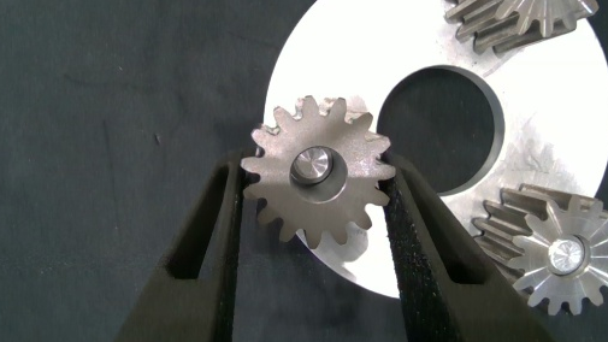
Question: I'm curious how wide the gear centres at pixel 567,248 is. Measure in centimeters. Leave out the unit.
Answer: 1.1

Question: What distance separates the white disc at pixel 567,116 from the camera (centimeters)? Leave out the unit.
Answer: 15.2

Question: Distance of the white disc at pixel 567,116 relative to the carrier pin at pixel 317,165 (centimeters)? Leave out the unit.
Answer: 10.7

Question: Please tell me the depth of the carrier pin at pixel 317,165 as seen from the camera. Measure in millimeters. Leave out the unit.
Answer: 124

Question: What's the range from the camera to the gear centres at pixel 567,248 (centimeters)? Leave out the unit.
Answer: 12.9

